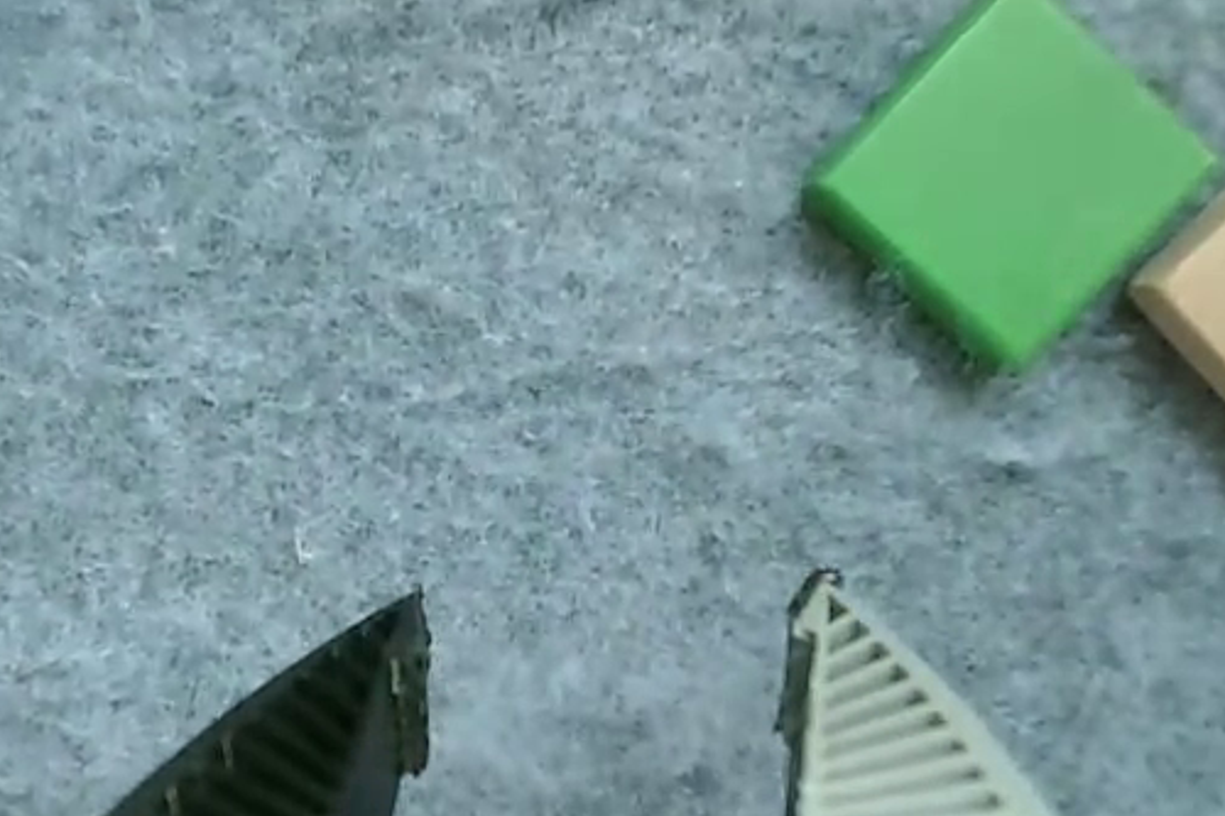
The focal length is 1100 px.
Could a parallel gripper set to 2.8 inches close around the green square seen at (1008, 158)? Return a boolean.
True

